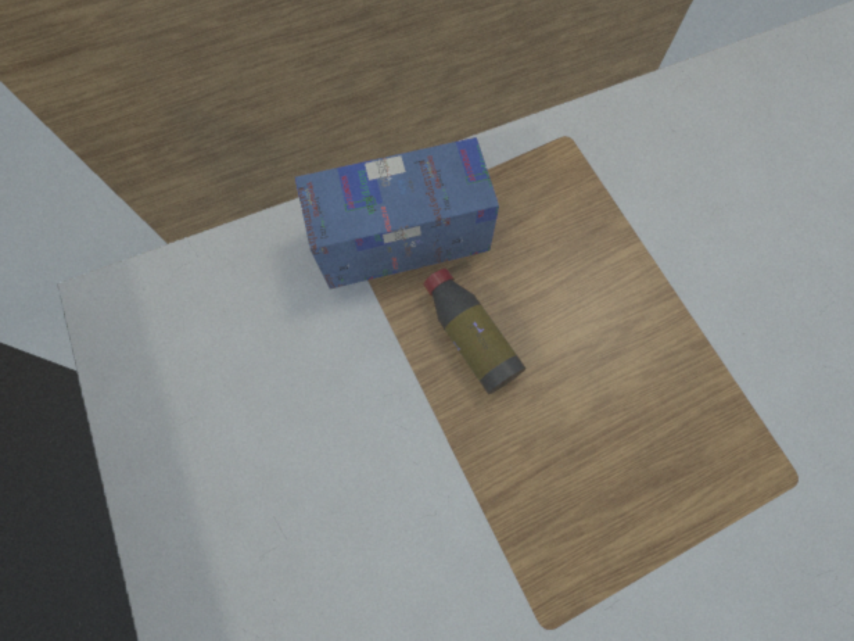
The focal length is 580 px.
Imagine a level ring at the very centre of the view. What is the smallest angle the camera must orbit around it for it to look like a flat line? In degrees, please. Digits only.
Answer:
72
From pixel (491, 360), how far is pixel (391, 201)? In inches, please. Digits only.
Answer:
6.9
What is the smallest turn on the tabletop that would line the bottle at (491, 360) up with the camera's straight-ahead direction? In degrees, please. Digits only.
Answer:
30
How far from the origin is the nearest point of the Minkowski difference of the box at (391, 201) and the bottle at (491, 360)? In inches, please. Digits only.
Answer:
0.8
